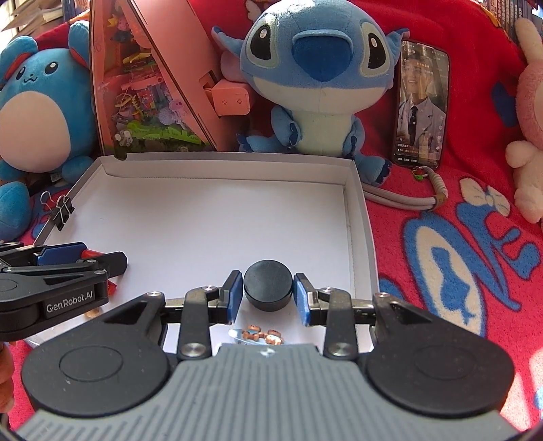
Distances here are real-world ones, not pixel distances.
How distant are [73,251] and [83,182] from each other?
0.108m

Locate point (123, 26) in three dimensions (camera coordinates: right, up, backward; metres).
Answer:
(-0.139, 0.182, -0.162)

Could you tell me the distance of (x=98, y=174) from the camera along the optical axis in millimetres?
262

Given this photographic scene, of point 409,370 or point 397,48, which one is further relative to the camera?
point 397,48

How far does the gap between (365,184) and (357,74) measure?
112 mm

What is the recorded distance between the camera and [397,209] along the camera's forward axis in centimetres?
23.2

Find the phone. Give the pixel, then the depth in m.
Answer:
(420,102), 0.246 m

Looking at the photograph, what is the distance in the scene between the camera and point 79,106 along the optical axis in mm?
225

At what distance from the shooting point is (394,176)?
26.2cm

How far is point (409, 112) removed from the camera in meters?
0.255

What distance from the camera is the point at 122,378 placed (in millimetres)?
41

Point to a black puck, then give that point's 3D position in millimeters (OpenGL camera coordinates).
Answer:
(268, 288), at (0, -48, -161)

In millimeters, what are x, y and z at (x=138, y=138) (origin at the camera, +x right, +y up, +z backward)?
(-153, 91, -261)

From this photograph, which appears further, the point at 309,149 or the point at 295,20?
the point at 309,149

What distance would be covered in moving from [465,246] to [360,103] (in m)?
0.175

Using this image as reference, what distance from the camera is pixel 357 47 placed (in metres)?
0.157

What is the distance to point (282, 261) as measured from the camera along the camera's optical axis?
7.77 inches

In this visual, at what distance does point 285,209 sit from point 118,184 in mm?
202

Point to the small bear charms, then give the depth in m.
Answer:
[264, 334], 0.151 m

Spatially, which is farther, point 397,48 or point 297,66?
point 397,48
